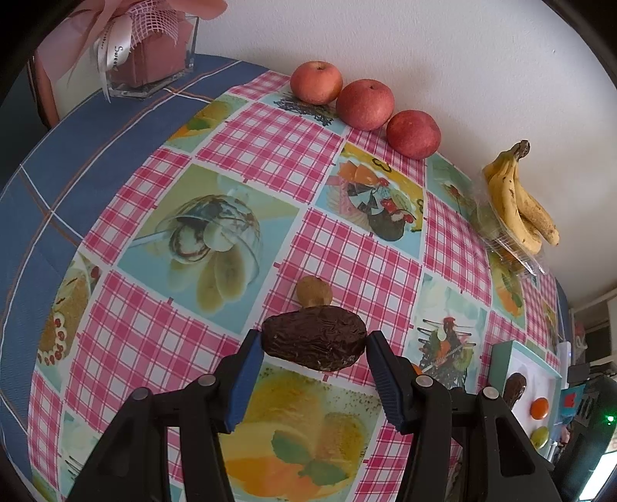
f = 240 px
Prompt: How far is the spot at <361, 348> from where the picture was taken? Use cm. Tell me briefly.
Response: About 11.5 cm.

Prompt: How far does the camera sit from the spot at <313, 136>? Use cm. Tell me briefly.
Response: Looks like 23.6 cm.

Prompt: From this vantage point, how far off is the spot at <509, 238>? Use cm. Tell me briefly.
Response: Looks like 22.7 cm.

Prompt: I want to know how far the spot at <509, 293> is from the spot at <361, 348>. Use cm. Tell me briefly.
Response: The distance is about 30.6 cm.

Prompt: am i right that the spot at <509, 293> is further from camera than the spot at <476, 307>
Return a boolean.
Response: True

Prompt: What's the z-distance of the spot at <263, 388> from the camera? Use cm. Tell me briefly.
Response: The camera is 14.5 cm from the spot at <263, 388>.

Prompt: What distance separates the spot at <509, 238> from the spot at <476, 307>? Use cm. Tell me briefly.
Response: Just about 10.6 cm.

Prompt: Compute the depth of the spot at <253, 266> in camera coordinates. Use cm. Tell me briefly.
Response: 17.2 cm.

